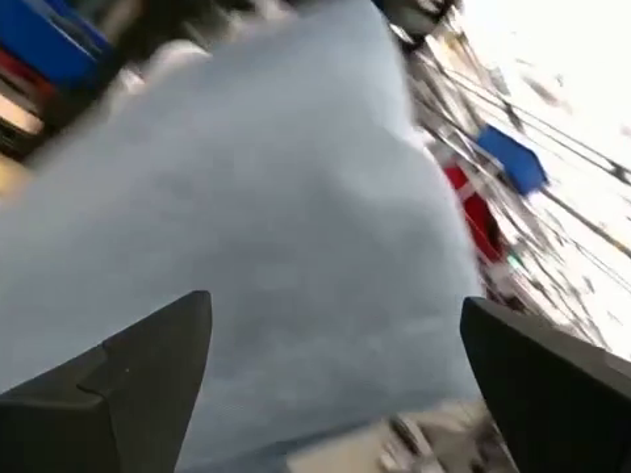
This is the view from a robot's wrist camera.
[request] Which is closest to the camera between pixel (412, 37) and pixel (338, 63)? Reply in plain English.
[reply] From the camera's viewpoint, the closer of pixel (412, 37) and pixel (338, 63) is pixel (338, 63).
[request] Depth of pixel (479, 206) from the viewer? I need it in centimetres. Reply in plain English.
[reply] The distance from the camera to pixel (479, 206) is 321.8 cm.
[request] From where the camera stands, is pixel (509, 53) or pixel (65, 189) closer? Reply in plain English.
[reply] Comparing pixel (509, 53) and pixel (65, 189), the smaller distance from the camera belongs to pixel (65, 189).
[request] Give me the range from the camera to pixel (115, 277). I need it in centimetres. Reply in plain English.
[reply] As far as I can tell, pixel (115, 277) is 20.5 cm from the camera.
[request] distance from camera to pixel (308, 59)? I need it in centimetres. Reply in plain English.
[reply] The depth at pixel (308, 59) is 21.2 cm.
